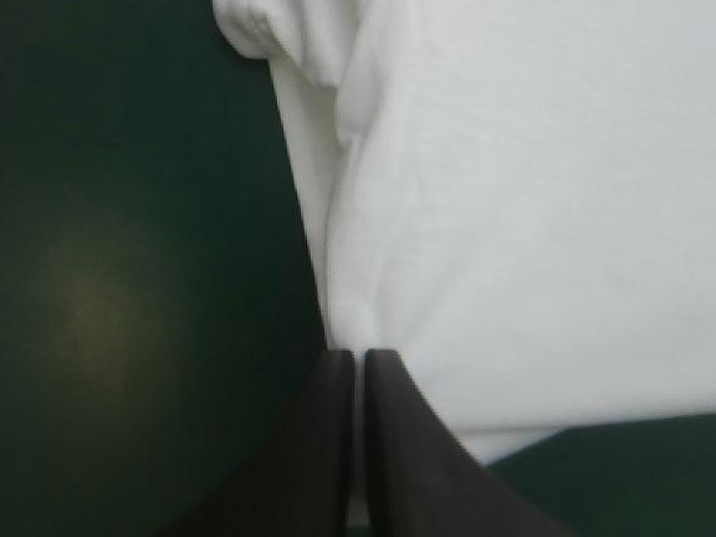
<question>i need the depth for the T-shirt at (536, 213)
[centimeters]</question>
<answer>17.8</answer>
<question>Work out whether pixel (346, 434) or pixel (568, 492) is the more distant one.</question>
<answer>pixel (568, 492)</answer>
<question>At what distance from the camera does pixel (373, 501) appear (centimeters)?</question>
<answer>10.1</answer>
